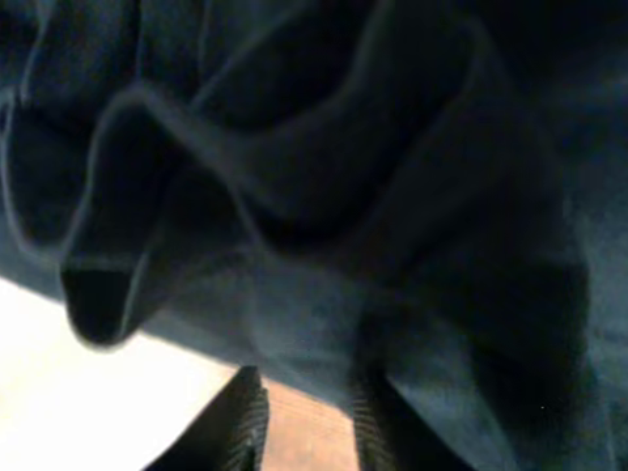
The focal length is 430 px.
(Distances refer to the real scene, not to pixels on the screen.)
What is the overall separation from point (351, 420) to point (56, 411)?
14.1 centimetres

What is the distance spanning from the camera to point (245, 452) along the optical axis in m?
0.077

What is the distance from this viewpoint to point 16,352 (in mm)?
169

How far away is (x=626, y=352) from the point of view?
82mm

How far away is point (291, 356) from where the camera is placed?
10.8 cm

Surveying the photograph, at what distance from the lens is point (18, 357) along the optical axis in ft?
0.560

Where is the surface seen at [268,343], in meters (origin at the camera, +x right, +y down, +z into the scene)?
(-0.012, 0.028, 0.108)

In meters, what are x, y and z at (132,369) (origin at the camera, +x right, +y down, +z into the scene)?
(-0.064, 0.047, 0.148)

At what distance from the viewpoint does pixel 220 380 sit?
13.5cm

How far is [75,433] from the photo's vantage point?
7.49 inches

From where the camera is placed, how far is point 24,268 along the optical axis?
0.109m

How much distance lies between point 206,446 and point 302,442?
3.49 inches

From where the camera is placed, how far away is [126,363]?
0.484 ft

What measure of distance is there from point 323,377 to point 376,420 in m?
0.042

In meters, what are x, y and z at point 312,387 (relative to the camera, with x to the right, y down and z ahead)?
(-0.001, 0.042, 0.116)

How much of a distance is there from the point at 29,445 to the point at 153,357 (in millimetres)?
137
